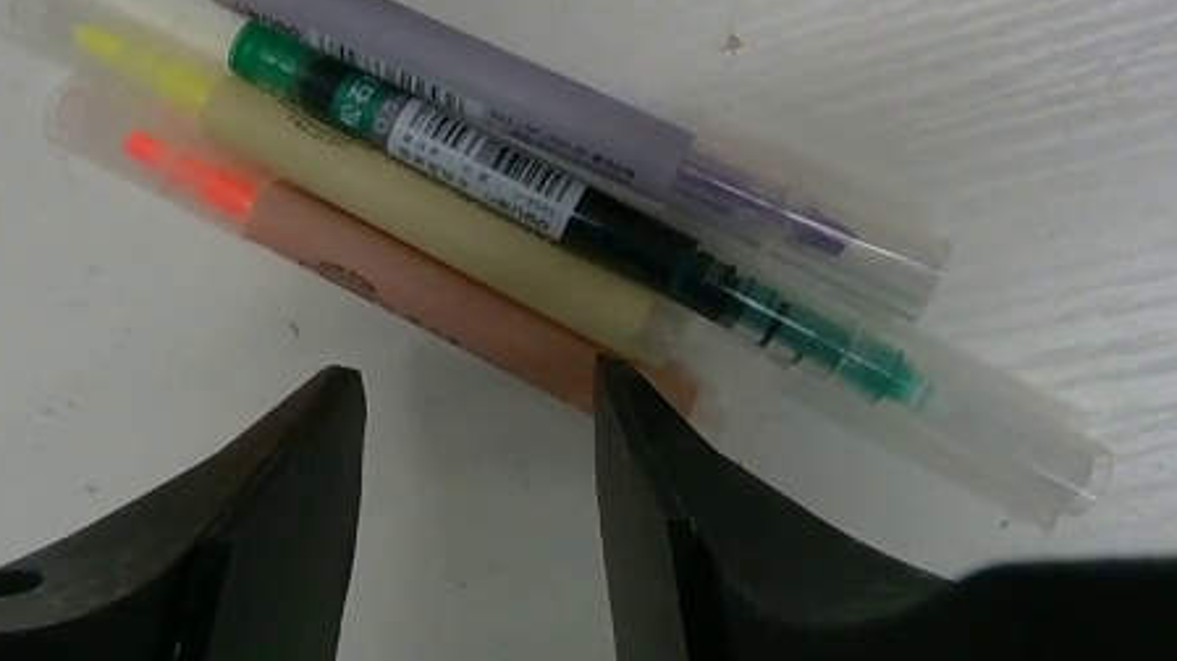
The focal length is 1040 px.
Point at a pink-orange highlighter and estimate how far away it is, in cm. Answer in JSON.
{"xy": [103, 124], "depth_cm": 17.9}
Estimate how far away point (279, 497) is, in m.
0.095
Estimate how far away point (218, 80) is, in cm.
16.4
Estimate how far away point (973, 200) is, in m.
0.146
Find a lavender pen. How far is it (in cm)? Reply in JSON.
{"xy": [803, 219], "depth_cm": 14.6}
